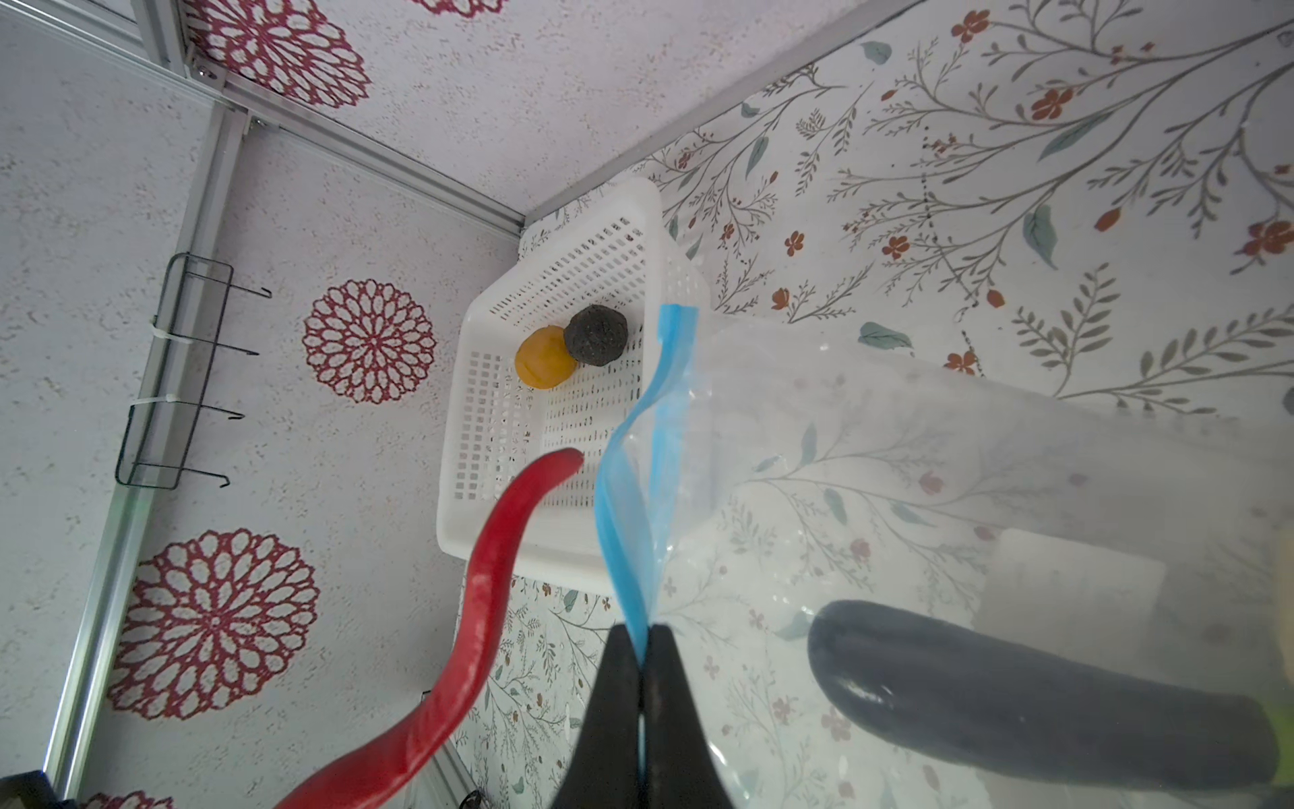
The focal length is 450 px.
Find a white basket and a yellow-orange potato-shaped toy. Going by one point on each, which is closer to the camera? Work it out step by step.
White basket: pixel (613, 259), depth ≈ 39.7 cm
Yellow-orange potato-shaped toy: pixel (546, 363), depth ≈ 49.0 cm
Depths: 39.7 < 49.0
Closer to the camera: white basket
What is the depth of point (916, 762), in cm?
22.7
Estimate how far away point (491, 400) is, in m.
0.55
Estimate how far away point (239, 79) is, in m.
0.55
